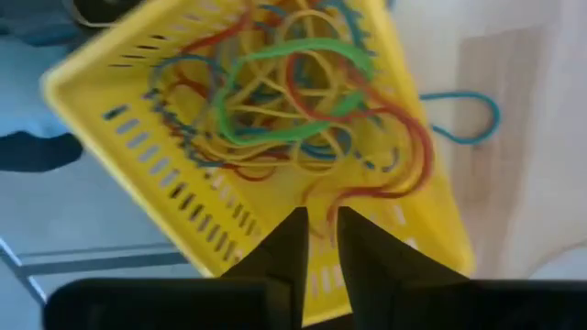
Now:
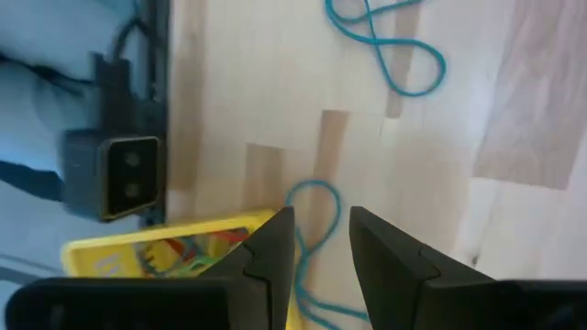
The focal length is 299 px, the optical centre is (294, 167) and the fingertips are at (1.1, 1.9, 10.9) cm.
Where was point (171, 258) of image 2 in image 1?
[193, 104]
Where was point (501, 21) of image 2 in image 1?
out of view
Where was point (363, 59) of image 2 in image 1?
out of view
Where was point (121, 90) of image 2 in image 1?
out of view
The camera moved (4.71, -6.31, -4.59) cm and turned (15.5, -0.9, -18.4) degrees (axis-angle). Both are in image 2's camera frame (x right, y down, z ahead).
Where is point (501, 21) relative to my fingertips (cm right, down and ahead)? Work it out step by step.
Same point in image 1: out of view, so can't triangulate
Estimated depth ≈ 14.8 cm
Right of the camera ≈ 10.4 cm
Down from the camera ≈ -7.3 cm
Offset = (right, down, depth) - fingertips = (10.4, -7.3, 14.8) - (1.1, 1.9, 10.9) = (9.3, -9.2, 3.9) cm
Would closing now pinch that exact spot? no
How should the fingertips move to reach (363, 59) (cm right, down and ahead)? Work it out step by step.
Same point in image 1: out of view, so can't triangulate
Estimated depth ≈ 16.3 cm
Right of the camera = (x - centre x) * depth / focal length = (363 - 294) * 16.3 / 299 = 3.8 cm
Down from the camera = (y - centre y) * depth / focal length = (59 - 167) * 16.3 / 299 = -5.9 cm
Offset = (right, down, depth) - fingertips = (3.8, -5.9, 16.3) - (1.1, 1.9, 10.9) = (2.7, -7.8, 5.4) cm
Would closing now pinch that exact spot? no
